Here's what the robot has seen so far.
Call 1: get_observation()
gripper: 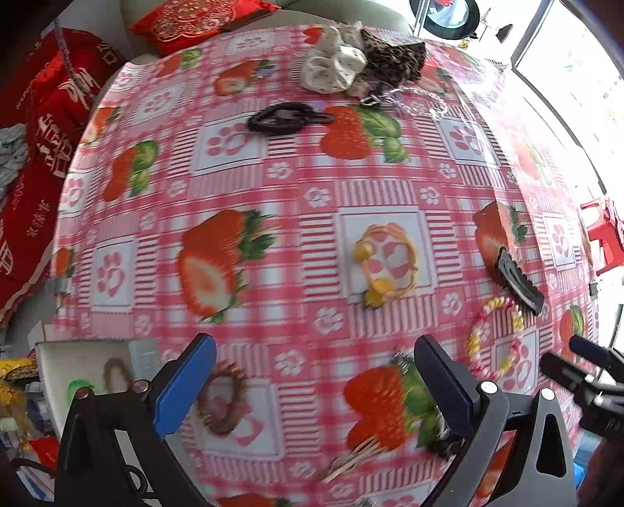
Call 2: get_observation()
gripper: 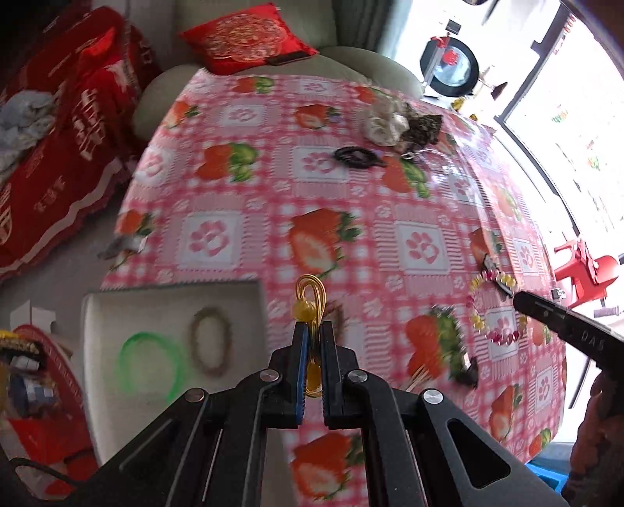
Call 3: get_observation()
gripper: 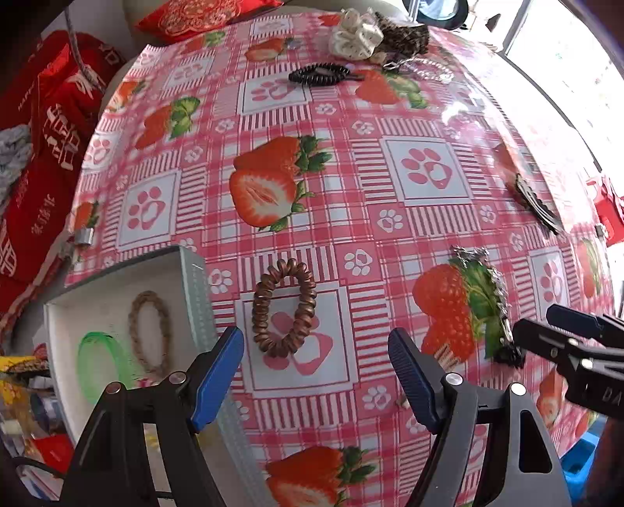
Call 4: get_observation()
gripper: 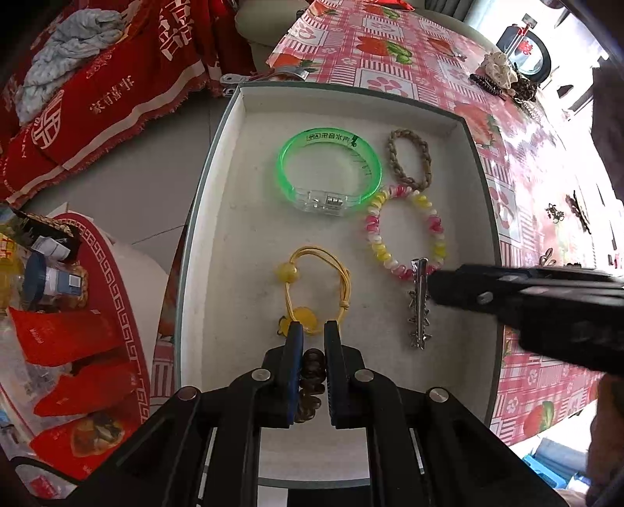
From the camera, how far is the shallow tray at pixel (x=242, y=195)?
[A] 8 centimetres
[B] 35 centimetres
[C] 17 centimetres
C
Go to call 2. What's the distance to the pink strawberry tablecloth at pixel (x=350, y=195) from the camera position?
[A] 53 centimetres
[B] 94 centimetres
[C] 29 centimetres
C
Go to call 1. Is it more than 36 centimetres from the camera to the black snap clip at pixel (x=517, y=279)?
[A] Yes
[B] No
B
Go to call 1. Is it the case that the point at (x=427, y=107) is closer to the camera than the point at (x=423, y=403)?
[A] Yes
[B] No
B
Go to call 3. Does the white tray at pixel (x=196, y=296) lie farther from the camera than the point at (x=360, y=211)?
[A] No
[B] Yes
A
